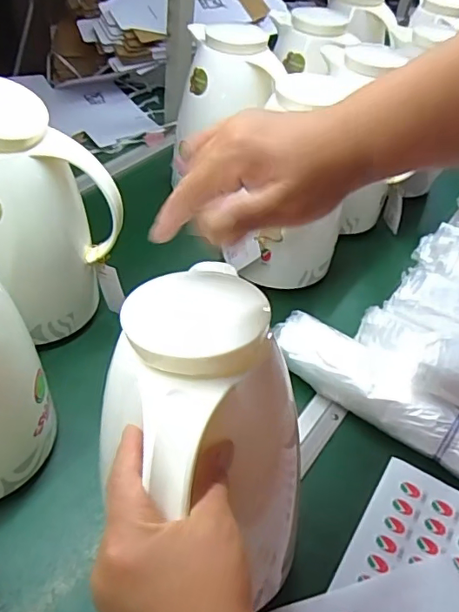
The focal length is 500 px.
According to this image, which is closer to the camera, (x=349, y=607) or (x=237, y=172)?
(x=237, y=172)

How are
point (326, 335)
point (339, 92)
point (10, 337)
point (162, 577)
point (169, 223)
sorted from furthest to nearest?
point (339, 92) > point (326, 335) > point (10, 337) > point (169, 223) > point (162, 577)

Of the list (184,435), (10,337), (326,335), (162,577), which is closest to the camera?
(162,577)

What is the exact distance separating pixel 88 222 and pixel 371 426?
1.312 ft

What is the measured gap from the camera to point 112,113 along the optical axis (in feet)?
3.548

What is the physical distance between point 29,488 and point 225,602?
31.3cm

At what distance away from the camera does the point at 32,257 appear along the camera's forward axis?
21.48 inches

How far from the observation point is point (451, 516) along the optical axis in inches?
19.80

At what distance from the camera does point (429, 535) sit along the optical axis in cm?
48.8

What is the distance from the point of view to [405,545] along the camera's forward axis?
18.90 inches

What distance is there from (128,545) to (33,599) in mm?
255

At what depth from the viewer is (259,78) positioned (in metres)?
0.725

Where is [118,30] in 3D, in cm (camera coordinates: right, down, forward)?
(-21.6, -53.2, 99.0)

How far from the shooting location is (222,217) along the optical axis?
10.30 inches

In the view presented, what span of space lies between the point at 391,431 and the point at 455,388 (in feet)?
0.256

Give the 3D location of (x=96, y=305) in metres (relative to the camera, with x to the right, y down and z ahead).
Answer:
(-0.168, -0.001, 0.623)

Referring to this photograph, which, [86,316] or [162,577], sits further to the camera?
[86,316]

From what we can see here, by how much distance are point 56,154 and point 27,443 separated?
10.81 inches

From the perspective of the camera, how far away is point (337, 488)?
51.7 centimetres

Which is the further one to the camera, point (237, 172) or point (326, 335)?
point (326, 335)

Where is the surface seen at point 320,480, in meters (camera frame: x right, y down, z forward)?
(0.094, 0.181, 0.521)

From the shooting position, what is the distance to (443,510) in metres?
0.507

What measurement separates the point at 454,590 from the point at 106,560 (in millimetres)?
374
